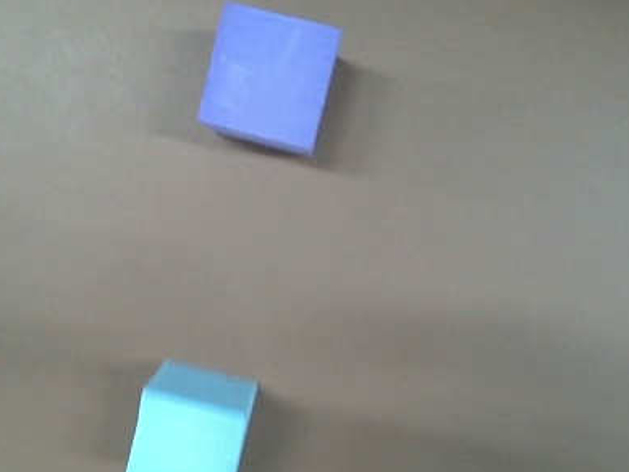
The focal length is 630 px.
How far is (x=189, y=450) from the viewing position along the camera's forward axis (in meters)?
0.314

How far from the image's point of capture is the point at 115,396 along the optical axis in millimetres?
387

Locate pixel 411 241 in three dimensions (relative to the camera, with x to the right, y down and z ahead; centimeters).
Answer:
(5.7, 0.4, 38.4)

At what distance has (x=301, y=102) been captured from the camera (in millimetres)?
323

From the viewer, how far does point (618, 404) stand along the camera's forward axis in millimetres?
394

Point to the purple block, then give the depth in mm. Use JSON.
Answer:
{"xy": [269, 78], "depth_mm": 321}

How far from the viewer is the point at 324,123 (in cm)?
37.7

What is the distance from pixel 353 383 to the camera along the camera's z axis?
1.277 feet

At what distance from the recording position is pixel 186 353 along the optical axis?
1.265 feet

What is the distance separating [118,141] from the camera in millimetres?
375

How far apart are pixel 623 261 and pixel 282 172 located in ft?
0.687

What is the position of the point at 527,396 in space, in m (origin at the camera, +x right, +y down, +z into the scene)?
(0.131, 0.099, 0.392)

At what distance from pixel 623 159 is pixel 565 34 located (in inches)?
3.13

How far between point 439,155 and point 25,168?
0.251 metres

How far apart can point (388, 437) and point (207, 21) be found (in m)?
0.276

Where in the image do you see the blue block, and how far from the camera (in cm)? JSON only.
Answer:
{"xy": [193, 438], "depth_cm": 31.3}
